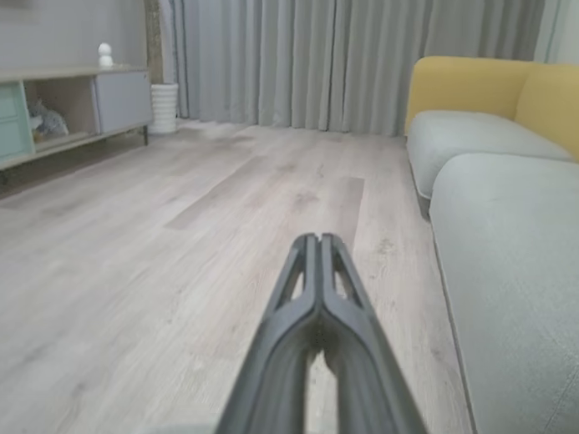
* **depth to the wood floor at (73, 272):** 1.27 m
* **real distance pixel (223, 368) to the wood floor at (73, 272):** 0.64 m
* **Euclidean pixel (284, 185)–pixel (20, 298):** 1.25 m
